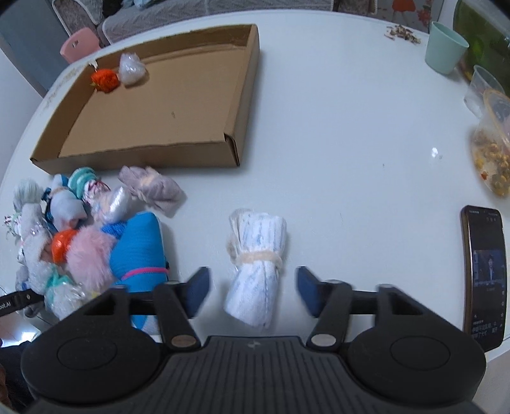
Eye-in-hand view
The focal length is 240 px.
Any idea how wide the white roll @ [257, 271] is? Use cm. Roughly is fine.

3 centimeters

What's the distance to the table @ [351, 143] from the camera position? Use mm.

220 millimeters

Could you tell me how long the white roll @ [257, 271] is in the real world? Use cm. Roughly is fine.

8 centimeters

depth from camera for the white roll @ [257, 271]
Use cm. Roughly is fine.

15 centimeters

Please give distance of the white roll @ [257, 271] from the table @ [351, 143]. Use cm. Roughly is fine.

16 centimeters

